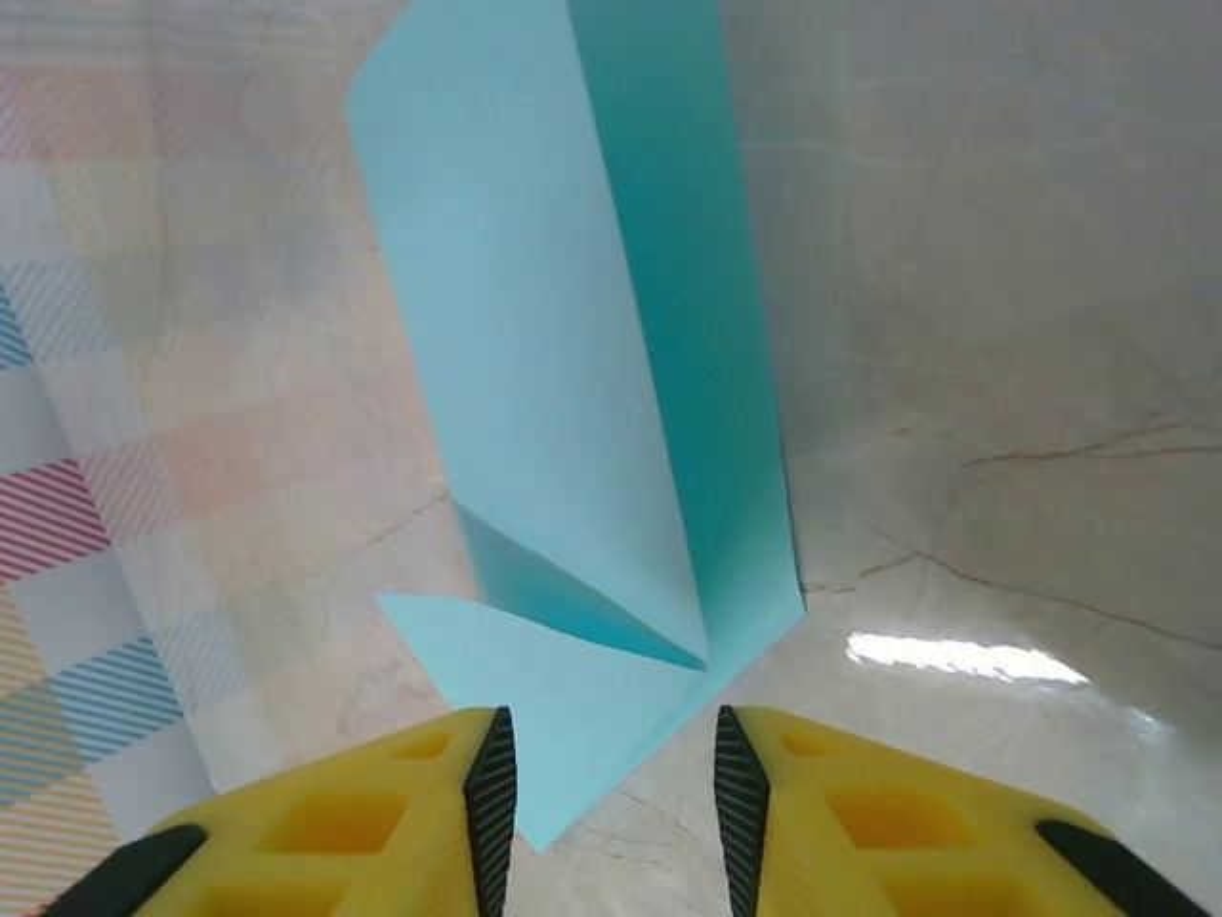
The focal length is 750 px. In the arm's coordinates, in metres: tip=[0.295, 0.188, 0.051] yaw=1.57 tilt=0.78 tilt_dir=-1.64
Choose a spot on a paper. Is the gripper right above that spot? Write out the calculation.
Paper: at (573, 421)
Spot straight below the gripper: (777, 619)
Error right in the picture: about -0.037 m
Error up in the picture: about 0.026 m
Picture right, in the arm's axes = (cos(yaw), sin(yaw)) = (cos(1.57), sin(1.57)) = (0.001, 1.000)
Picture up, in the arm's axes = (-sin(yaw), cos(yaw)) = (-1.000, 0.001)
Move = error right * picture right + error up * picture up = -0.037 * (0.001, 1.000) + 0.026 * (-1.000, 0.001) = (-0.026, -0.037) m
Target = tip + move = (0.295, 0.188) + (-0.026, -0.037) = (0.269, 0.151) m
Distance to move = sqrt((-0.026)^2 + (-0.037)^2) = 0.045 m
Lined up (within 0.02 m)? 0.045 >= 0.02, so no
